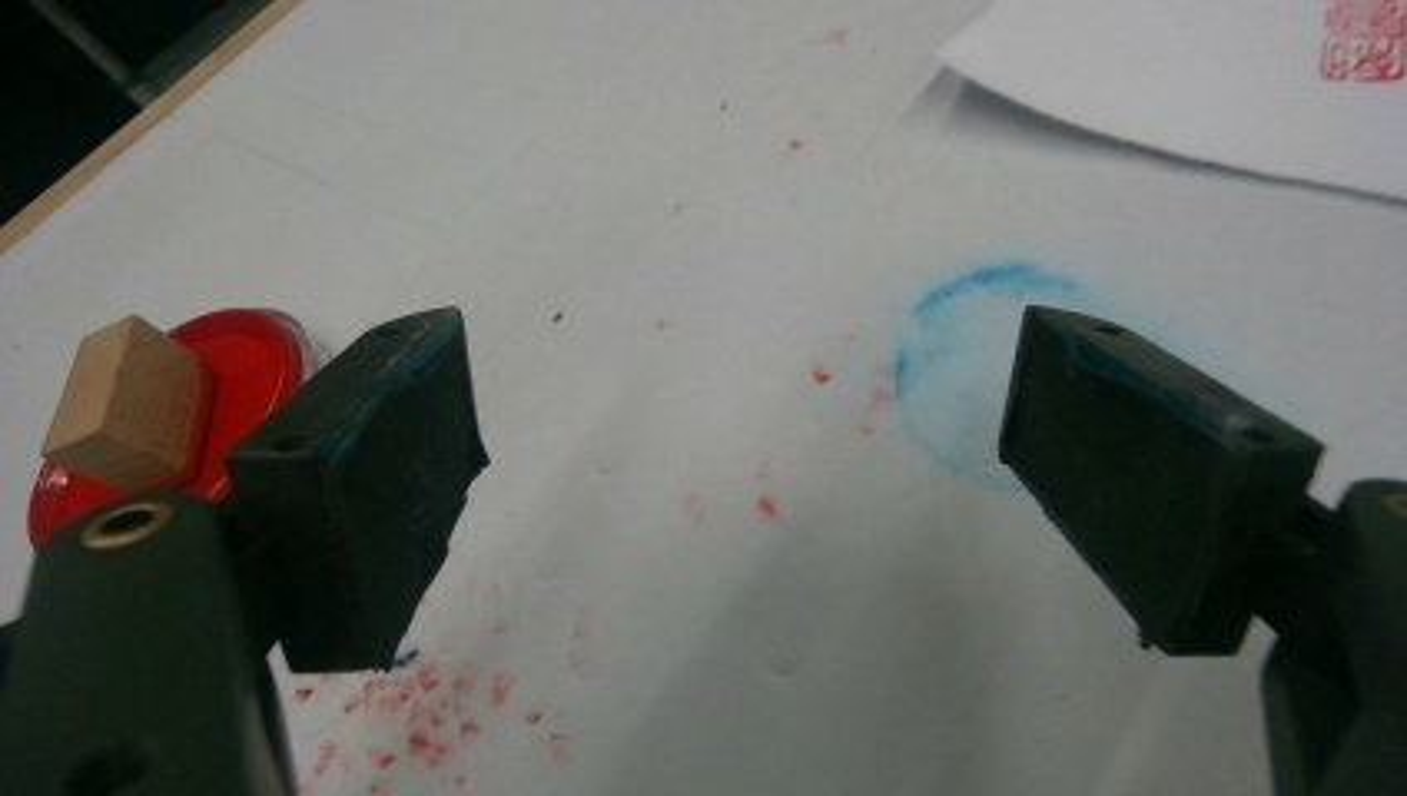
The distance from the camera to the block is 15.9 cm.
From one end to the other, the block is roughly 3.8 cm.
